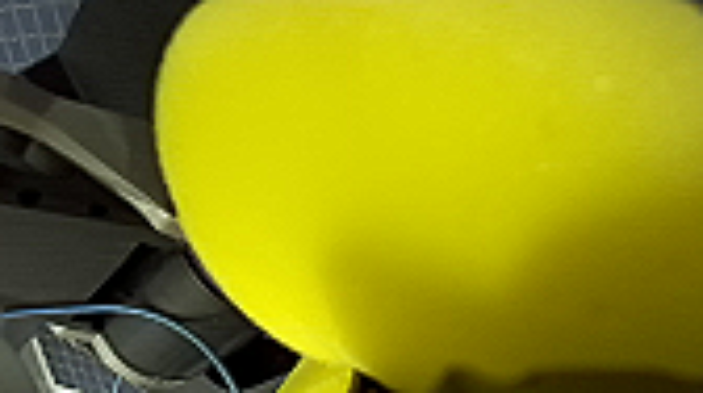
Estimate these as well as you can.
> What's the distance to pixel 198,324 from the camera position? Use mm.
247 millimetres
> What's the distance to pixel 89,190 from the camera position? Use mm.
203 millimetres
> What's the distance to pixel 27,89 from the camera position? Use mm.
204 millimetres
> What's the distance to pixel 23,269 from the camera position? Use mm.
222 millimetres
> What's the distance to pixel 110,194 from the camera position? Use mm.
208 millimetres
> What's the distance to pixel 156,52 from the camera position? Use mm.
362 millimetres
